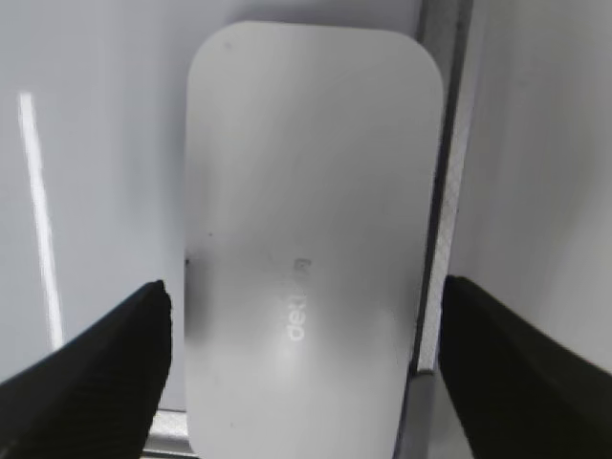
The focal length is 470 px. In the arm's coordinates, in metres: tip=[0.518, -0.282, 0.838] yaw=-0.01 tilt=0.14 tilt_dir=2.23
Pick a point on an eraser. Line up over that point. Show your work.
Eraser: pixel (312, 258)
Where the gripper would land: (305, 298)
Offset right in the image ≈ 0.001 m
Offset up in the image ≈ 0.011 m
Image right, in the arm's axes = (cos(yaw), sin(yaw)) = (cos(-0.01), sin(-0.01)) = (1.000, -0.010)
Image up, in the arm's axes = (-sin(yaw), cos(yaw)) = (0.010, 1.000)
Move = offset right * image right + offset up * image up = 0.001 * (1.000, -0.010) + 0.011 * (0.010, 1.000) = (0.001, 0.011) m
New position = tip + move = (0.518, -0.282) + (0.001, 0.011) = (0.519, -0.271) m
Distance to move = sqrt(0.001^2 + 0.011^2) = 0.011 m
Lined up before moving (within 0.02 m)? 0.011 < 0.02, so yes
